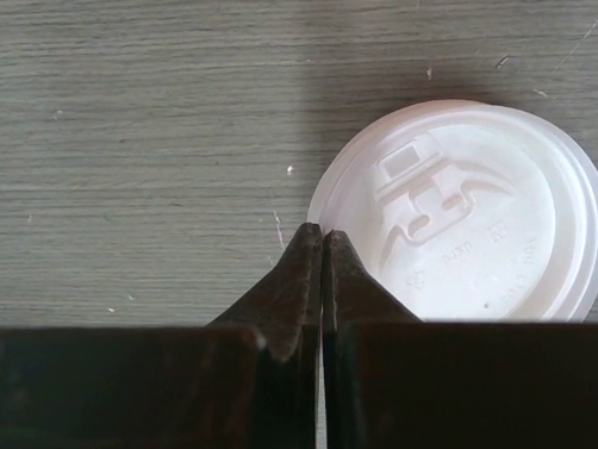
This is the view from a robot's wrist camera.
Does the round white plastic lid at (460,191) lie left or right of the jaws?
The round white plastic lid at (460,191)? right.
